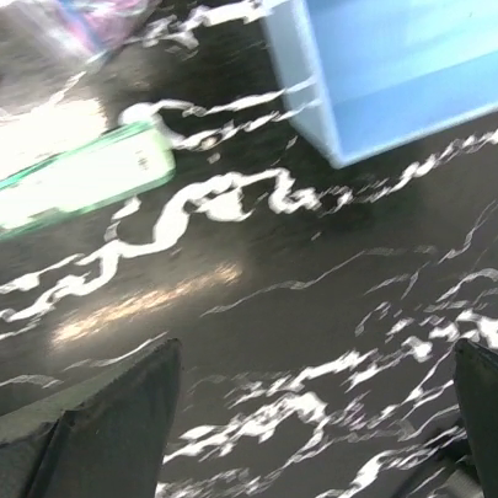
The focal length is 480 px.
Question: In this picture, the green highlighter at <130, 160> is left of the gripper or right?
Answer: left

Question: In this picture, the end light blue bin at <384, 67> is left of the gripper or right?
Answer: right

Question: depth of the end light blue bin at <384, 67>
(Unit: inches)
Answer: 8.6 inches

Question: How far does the TCP still need to travel forward to reach the level of the green highlighter at <130, 160> (inches)?
Answer: 3.4 inches

